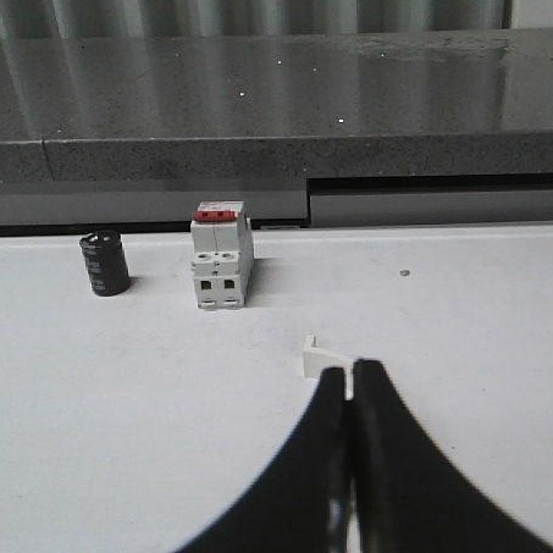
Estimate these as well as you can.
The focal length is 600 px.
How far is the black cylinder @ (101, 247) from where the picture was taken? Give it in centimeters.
Roughly 46.9 cm from the viewpoint.

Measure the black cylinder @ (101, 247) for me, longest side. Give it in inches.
close to 2.0 in

